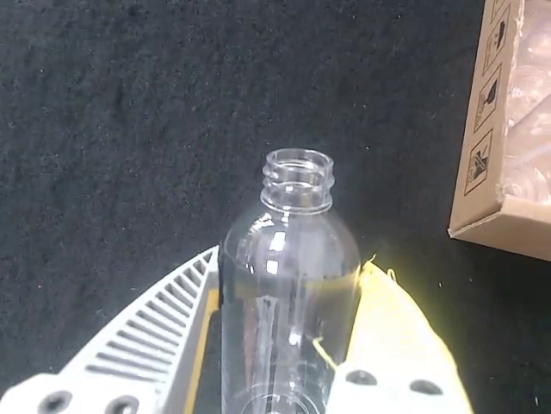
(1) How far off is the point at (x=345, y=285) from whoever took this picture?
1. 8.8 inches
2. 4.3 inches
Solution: 2
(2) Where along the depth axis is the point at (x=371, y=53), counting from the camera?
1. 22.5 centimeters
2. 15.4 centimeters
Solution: 1
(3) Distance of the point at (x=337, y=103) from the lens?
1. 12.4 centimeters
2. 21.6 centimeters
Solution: 2
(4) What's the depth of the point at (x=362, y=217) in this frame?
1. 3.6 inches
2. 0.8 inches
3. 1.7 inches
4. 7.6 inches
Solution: 4
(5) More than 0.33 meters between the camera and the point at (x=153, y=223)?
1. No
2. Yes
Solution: 1
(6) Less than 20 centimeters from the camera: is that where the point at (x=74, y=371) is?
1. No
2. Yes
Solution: 2
